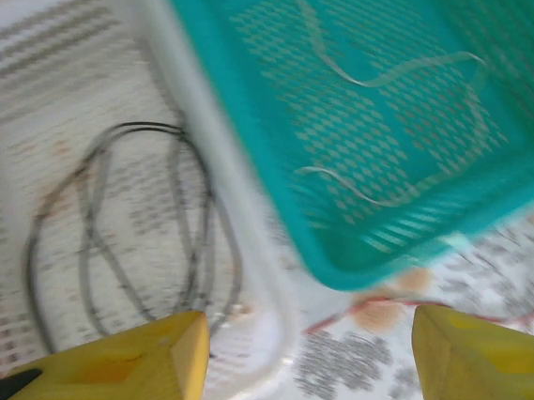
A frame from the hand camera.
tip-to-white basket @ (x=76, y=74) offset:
23 cm left; 2 cm up; 30 cm forward.
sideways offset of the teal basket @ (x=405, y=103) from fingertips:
10 cm right.
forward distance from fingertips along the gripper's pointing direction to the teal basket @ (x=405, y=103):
28 cm.
